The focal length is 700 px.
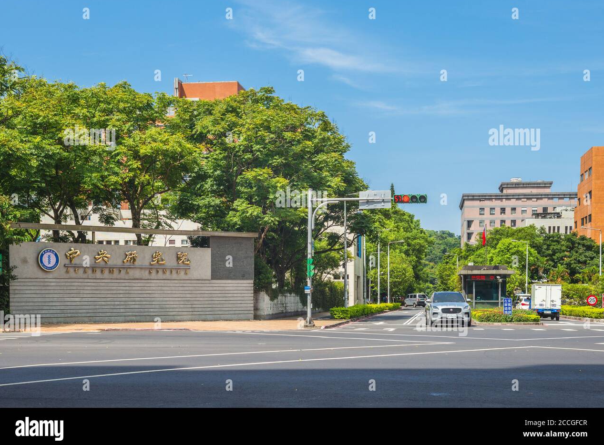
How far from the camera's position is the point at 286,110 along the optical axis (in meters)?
46.6

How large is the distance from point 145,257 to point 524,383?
93.7 feet

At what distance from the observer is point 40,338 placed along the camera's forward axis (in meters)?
24.2

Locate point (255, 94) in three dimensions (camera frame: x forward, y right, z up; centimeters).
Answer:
(4721, -314, 859)

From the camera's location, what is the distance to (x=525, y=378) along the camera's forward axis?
13170 millimetres

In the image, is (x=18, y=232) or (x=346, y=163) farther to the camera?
(x=346, y=163)

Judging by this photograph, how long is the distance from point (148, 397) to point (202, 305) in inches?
1171

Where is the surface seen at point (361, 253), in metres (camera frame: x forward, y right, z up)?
(76.38, 6.42, -3.34)

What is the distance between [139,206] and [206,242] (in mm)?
5133

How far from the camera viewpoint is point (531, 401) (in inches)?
405

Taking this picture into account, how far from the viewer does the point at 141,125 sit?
4230 cm

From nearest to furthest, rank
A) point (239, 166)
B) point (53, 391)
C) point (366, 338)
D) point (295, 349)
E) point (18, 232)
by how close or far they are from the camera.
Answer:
point (53, 391)
point (295, 349)
point (366, 338)
point (18, 232)
point (239, 166)

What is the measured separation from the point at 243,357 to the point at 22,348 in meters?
6.64

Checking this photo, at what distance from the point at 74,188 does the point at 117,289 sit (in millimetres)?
6448

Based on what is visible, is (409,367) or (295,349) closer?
(409,367)

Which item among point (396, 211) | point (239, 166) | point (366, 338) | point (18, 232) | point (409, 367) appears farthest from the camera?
point (396, 211)

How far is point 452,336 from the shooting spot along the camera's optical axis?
26.0 m

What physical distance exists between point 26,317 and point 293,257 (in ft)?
72.4

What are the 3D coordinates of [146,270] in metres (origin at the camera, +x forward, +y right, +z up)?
(38.12, -8.45, -2.62)

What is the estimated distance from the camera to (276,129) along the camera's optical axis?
4268cm

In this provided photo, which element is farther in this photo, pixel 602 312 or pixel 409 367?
pixel 602 312

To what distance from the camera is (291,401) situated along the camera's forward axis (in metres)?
10.1

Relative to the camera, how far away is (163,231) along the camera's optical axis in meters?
37.7
